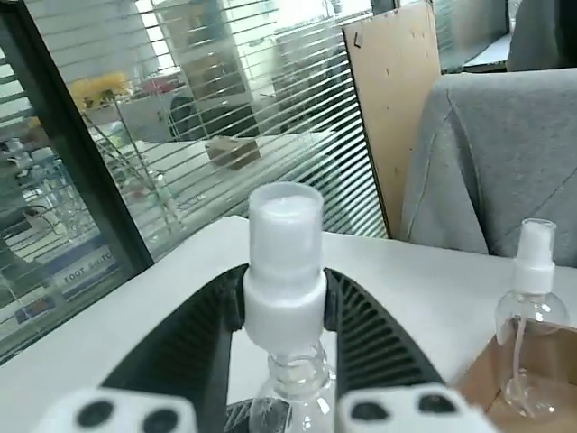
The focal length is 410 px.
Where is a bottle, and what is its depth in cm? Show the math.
Position in the image: (285, 279)
Endpoints: (245, 310), (324, 306)
Span in the image = sqrt((324 - 245)**2 + (310 - 306)**2) = 79 px
Physical span ~ 2.4 cm
Depth = focal length * physical span / span in the image = 410 * 2.4 / 79 = 12.5 cm
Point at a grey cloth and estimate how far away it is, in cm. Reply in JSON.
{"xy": [493, 160], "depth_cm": 42.5}
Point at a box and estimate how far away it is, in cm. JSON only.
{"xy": [480, 383], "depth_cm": 28.8}
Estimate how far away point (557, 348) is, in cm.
27.2
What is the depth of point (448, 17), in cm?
127.1
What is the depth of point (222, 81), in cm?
82.7
